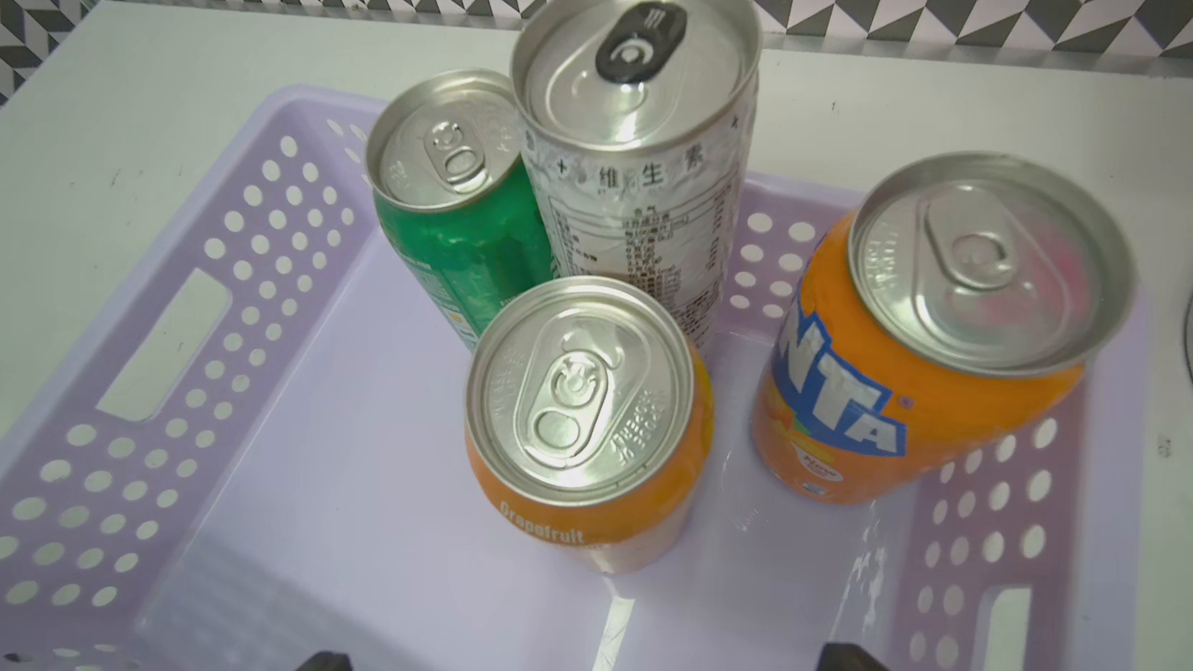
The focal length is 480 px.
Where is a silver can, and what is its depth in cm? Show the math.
Position in the image: (634, 59)
Edges: (525, 126), (745, 164)
Span in the image = sqrt((745 - 525)^2 + (164 - 126)^2) = 223 px
Actual span ≈ 5.4 cm
Distance = focal length * actual span / span in the image = 480 * 5.4 / 223 = 11.6 cm
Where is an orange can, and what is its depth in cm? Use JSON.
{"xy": [965, 290], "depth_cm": 10.8}
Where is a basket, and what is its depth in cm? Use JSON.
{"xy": [227, 509], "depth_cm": 24.5}
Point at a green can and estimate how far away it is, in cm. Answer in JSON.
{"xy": [447, 173], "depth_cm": 14.5}
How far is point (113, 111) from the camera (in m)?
0.401
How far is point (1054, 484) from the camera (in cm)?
13.2
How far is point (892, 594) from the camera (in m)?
0.186
